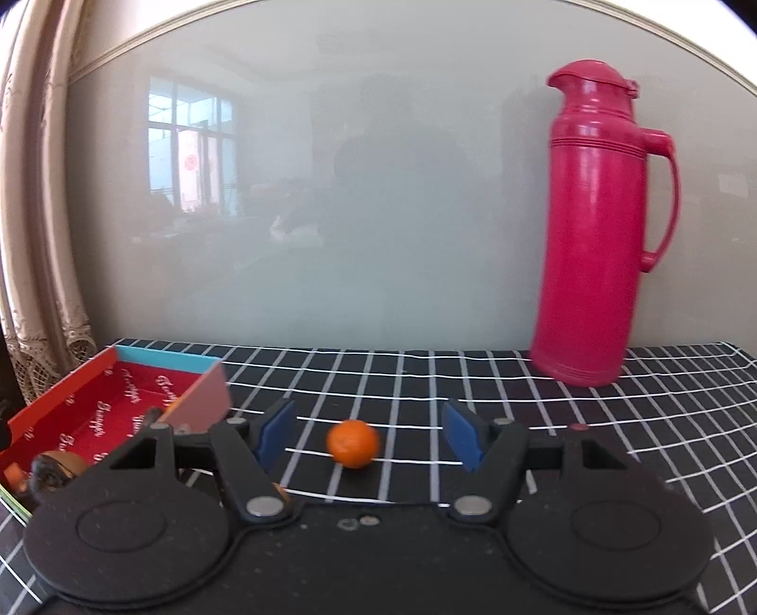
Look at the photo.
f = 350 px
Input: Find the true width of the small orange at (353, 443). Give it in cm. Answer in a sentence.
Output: To fit around the small orange at (353, 443), the fingers should spread 4.1 cm.
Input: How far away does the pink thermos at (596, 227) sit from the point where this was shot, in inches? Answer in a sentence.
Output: From the lens, the pink thermos at (596, 227) is about 12.3 in away.
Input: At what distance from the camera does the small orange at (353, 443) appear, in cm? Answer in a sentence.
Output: The small orange at (353, 443) is at a depth of 25.8 cm.
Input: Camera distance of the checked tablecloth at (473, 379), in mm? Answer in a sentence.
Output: From where the picture was taken, the checked tablecloth at (473, 379) is about 396 mm away.
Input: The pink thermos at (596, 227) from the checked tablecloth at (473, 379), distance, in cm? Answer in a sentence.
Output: As the crow flies, the pink thermos at (596, 227) to the checked tablecloth at (473, 379) is 22.4 cm.
